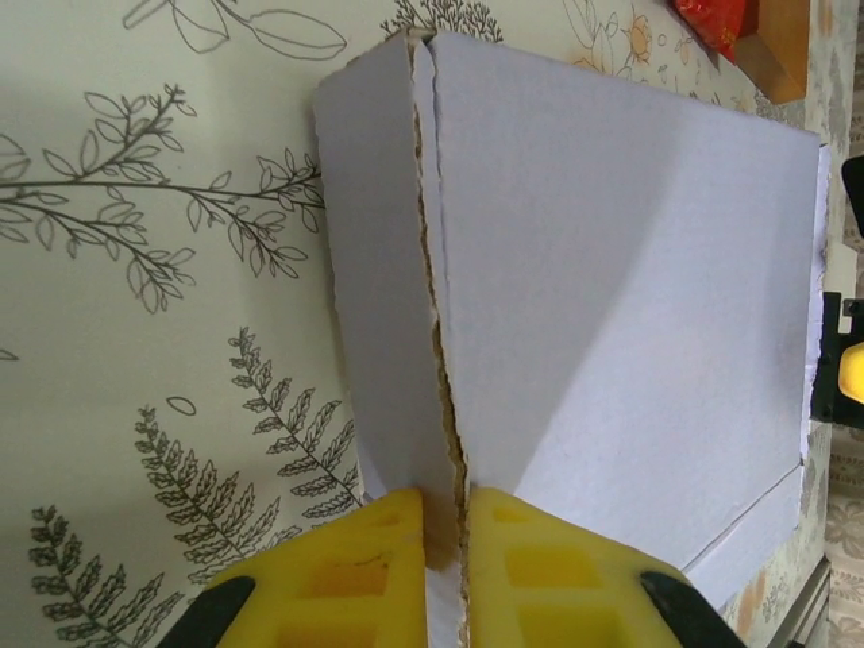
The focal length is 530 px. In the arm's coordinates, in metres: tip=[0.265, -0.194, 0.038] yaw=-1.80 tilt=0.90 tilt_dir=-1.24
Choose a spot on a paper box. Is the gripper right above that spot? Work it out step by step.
Paper box: pixel (571, 249)
Going straight down, the gripper lands at: (446, 517)
Offset right in the image ≈ 0.026 m
Offset up in the image ≈ 0.048 m
Image right, in the arm's axes = (cos(yaw), sin(yaw)) = (cos(-1.80), sin(-1.80)) = (-0.227, -0.974)
Image up, in the arm's axes = (-sin(yaw), cos(yaw)) = (0.974, -0.227)
Move = offset right × image right + offset up × image up = 0.026 × (-0.227, -0.974) + 0.048 × (0.974, -0.227) = (0.041, -0.036) m
New position = tip + move = (0.265, -0.194) + (0.041, -0.036) = (0.306, -0.230) m
Distance to move = √(0.041² + (-0.036)²) = 0.055 m
Lined up (within 0.02 m)? 0.055 ≥ 0.02, so no
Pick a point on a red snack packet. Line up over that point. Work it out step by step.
Red snack packet: pixel (718, 26)
Going straight down, the gripper lands at: (446, 517)
Offset right in the image ≈ 0.192 m
Offset up in the image ≈ 0.164 m
Image right, in the arm's axes = (cos(yaw), sin(yaw)) = (cos(-1.80), sin(-1.80)) = (-0.227, -0.974)
Image up, in the arm's axes = (-sin(yaw), cos(yaw)) = (0.974, -0.227)
Move = offset right × image right + offset up × image up = 0.192 × (-0.227, -0.974) + 0.164 × (0.974, -0.227) = (0.116, -0.224) m
New position = tip + move = (0.265, -0.194) + (0.116, -0.224) = (0.381, -0.418) m
Distance to move = √(0.116² + (-0.224)²) = 0.252 m
Already lined up (within 0.02 m)? 0.252 ≥ 0.02, so no
